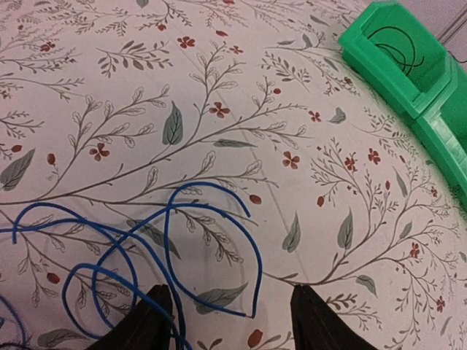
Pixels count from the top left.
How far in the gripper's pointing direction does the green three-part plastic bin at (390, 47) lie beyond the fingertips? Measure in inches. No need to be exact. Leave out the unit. 12
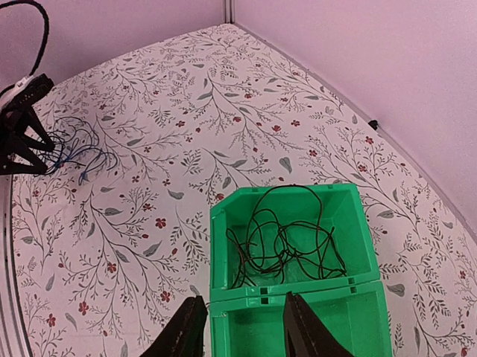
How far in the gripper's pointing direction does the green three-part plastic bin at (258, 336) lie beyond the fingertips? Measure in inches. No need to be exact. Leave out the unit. 4
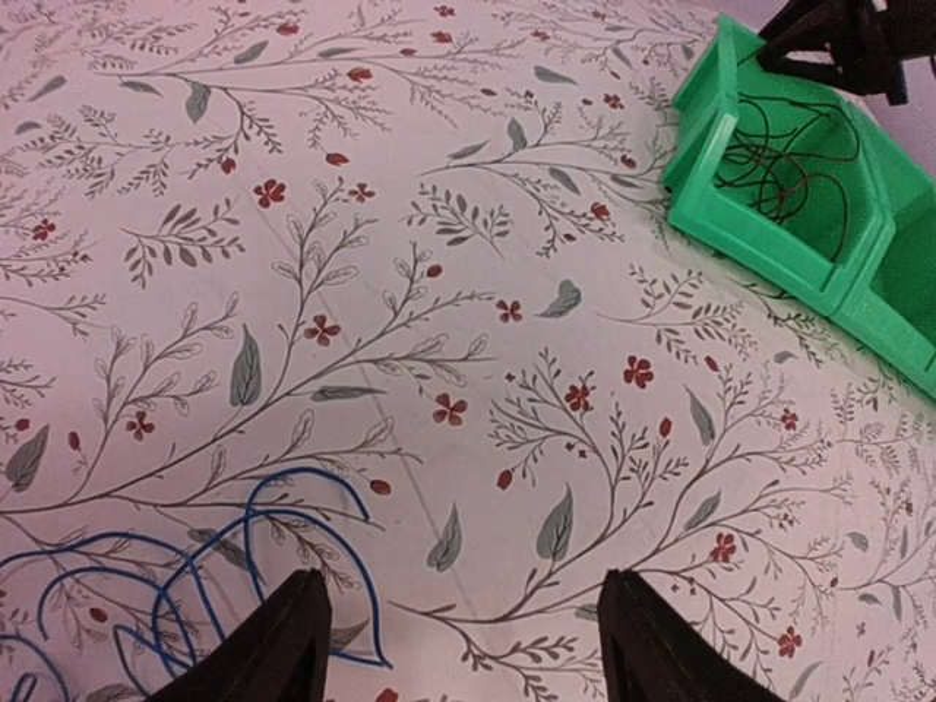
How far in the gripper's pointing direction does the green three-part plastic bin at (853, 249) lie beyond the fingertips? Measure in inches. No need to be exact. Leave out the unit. 6
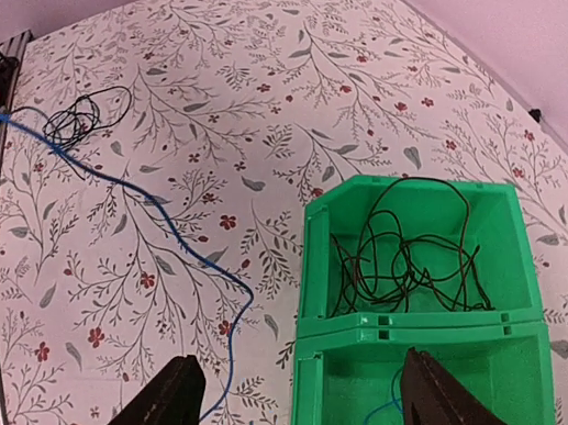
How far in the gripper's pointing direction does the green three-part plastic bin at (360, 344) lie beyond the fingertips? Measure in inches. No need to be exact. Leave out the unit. 4
